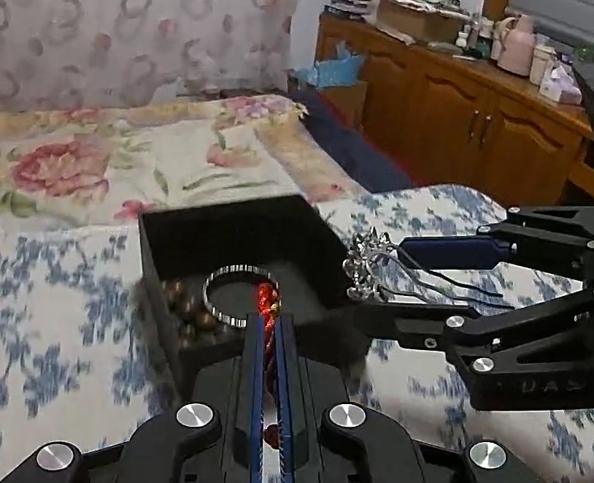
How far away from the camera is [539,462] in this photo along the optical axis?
0.236 m

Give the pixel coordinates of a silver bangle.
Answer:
[230, 270]

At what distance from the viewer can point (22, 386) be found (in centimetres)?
23.0

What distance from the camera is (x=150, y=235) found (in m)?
0.307

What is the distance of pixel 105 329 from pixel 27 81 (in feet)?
6.197

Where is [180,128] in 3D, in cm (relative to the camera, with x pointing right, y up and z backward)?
(-33.5, 32.6, -123.9)

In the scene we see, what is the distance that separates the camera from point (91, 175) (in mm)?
973

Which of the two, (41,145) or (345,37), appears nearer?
(41,145)

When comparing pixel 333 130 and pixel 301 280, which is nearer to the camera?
pixel 301 280

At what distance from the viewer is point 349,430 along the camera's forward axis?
0.251 ft

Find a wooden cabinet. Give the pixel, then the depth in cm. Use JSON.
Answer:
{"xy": [460, 99], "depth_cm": 153.1}

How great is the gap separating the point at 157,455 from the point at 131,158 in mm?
1097

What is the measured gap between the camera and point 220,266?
0.346 meters

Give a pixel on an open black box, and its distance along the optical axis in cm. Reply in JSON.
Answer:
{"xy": [198, 223], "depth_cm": 32.2}

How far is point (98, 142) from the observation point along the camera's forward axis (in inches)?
43.62

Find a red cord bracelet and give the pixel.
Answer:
(267, 303)

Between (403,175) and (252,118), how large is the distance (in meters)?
0.504

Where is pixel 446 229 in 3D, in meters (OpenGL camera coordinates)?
(0.156, 0.011, -0.450)

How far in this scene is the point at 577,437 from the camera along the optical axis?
0.828 feet

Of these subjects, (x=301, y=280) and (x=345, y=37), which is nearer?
(x=301, y=280)

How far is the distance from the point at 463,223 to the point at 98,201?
0.734m

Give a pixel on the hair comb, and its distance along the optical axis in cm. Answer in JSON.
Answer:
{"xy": [365, 263], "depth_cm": 22.2}
